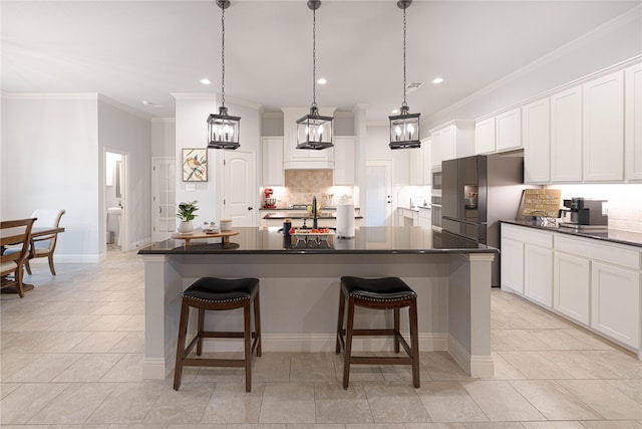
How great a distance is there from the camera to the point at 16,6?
3.06m

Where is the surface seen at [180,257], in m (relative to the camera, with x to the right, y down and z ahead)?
(-1.04, 0.32, 2.62)

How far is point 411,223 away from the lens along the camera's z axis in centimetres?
726

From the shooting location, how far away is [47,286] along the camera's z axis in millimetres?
4672

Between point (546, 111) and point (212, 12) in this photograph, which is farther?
point (546, 111)

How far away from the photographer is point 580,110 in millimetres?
3441

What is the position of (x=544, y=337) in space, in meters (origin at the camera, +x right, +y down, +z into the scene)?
(1.95, 1.07, 3.11)

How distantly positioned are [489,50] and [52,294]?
230 inches

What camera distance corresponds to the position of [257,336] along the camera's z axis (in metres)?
2.57

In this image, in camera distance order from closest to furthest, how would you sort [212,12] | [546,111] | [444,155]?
[212,12], [546,111], [444,155]

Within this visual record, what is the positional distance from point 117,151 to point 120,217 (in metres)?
1.51

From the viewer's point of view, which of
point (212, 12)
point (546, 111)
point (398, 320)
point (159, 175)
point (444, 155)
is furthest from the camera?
point (159, 175)

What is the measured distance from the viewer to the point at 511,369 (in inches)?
99.3

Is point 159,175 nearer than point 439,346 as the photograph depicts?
No

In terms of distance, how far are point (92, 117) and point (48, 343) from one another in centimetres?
438

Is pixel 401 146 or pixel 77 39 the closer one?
pixel 401 146

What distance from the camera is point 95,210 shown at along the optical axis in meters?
6.09

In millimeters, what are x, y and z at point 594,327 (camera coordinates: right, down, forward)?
(2340, 962, 3047)

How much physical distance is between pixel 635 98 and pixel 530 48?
4.48ft

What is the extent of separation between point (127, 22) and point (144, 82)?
207 centimetres

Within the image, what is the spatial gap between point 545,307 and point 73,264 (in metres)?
6.92

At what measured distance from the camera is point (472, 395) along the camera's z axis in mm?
2199

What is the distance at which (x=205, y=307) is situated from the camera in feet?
7.21
